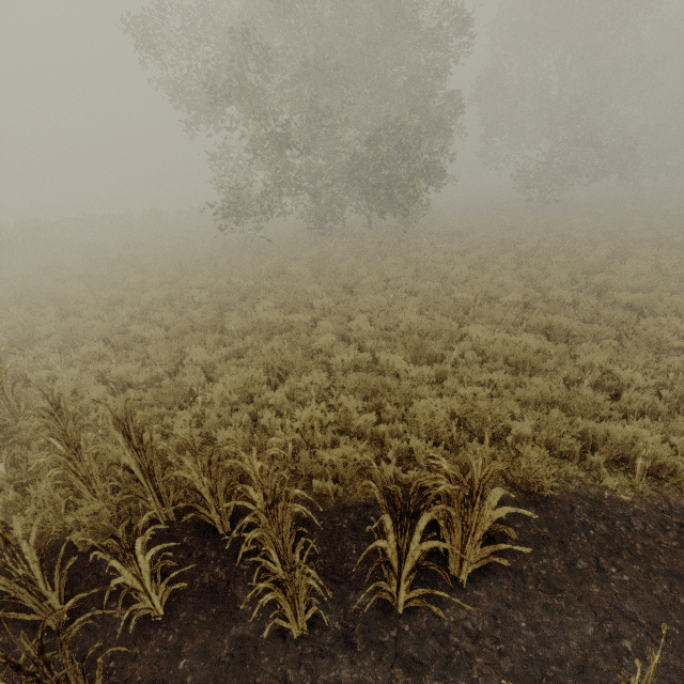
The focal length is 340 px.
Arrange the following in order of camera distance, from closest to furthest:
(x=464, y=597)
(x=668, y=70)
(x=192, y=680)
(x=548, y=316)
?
(x=192, y=680) → (x=464, y=597) → (x=548, y=316) → (x=668, y=70)

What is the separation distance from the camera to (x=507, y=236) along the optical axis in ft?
58.5

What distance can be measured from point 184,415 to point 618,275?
1391 cm

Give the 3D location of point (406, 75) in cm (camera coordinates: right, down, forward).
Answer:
(307, -1267, 1625)

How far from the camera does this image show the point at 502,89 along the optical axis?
28547mm

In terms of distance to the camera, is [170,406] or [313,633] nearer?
[313,633]

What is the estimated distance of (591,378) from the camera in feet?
20.8

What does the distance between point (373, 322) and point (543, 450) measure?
539cm

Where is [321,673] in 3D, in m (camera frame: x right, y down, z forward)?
(-0.18, 2.95, 3.04)

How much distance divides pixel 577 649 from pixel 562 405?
11.9ft

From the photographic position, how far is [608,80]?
90.5ft

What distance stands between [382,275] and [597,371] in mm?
7549

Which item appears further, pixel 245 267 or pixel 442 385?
pixel 245 267

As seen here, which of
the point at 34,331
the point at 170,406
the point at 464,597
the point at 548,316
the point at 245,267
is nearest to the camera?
the point at 464,597

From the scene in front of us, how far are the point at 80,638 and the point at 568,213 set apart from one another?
31.1m

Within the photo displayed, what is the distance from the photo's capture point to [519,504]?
4.40m

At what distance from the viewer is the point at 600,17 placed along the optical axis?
24516 mm

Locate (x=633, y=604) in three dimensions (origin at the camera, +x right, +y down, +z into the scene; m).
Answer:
(2.89, 2.60, 3.39)

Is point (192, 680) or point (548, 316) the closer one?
point (192, 680)

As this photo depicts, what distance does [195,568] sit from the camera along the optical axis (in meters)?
3.88

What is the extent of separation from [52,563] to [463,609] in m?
4.62

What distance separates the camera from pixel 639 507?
4.30 metres

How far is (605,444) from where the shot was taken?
4977 mm
